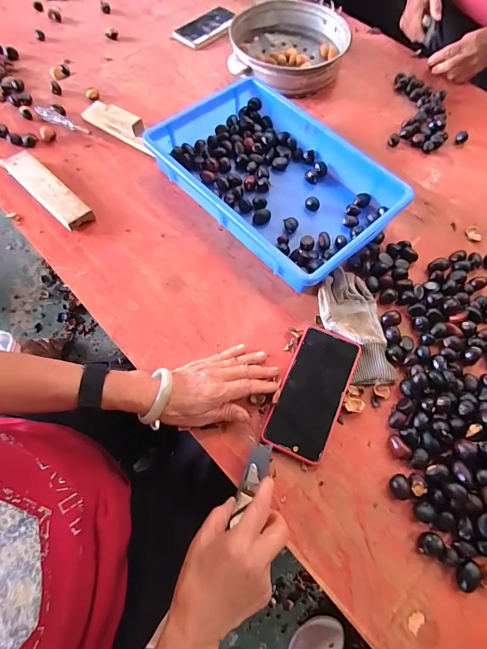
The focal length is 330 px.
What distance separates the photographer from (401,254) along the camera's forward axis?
520 mm

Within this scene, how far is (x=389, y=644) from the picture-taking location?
31.8 cm

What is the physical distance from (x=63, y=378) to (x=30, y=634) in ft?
0.671

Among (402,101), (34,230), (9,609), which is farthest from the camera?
(402,101)

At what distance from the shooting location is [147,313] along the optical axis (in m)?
0.474

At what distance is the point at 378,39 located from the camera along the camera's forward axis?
82.3cm

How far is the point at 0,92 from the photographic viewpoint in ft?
2.390

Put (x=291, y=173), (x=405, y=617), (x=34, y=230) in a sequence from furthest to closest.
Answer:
(x=291, y=173) → (x=34, y=230) → (x=405, y=617)

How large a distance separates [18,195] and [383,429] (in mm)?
668

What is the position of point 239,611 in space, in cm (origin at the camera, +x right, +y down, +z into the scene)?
(-0.3, 24.8, 27.8)

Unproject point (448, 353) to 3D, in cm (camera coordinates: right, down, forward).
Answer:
(27.7, 4.0, 44.3)

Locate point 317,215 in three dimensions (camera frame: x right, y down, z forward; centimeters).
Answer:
(12.3, -18.0, 55.9)

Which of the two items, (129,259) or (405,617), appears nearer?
(405,617)

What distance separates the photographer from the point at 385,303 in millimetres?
491

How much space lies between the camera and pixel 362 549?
35.5cm

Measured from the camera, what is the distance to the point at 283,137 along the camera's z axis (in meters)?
0.617

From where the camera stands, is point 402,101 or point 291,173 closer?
point 291,173

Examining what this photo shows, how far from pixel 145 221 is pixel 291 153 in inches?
11.22

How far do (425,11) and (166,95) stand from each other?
609mm

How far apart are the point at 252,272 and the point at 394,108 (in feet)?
1.672

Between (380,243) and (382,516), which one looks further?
(380,243)

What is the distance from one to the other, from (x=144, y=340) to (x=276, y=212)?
0.298 m

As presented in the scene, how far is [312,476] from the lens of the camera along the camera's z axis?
0.386 m
